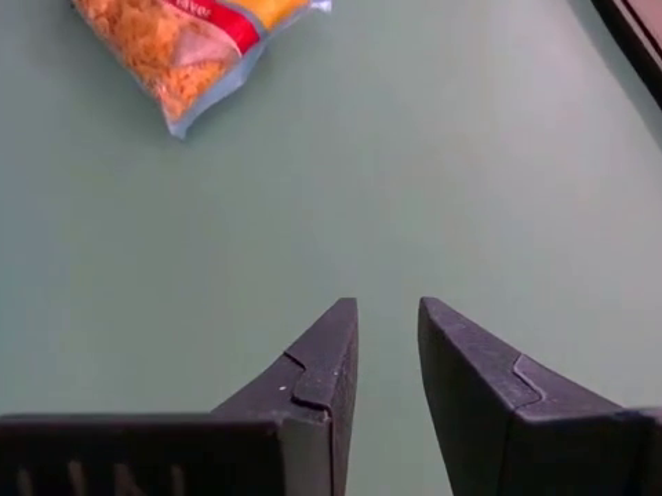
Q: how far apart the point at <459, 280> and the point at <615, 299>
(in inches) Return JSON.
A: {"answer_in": 3.8}
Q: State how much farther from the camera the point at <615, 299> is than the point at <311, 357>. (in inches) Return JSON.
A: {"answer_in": 7.0}
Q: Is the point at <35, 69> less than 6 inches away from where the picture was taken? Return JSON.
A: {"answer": false}
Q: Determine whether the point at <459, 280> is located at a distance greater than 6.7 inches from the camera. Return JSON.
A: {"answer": true}
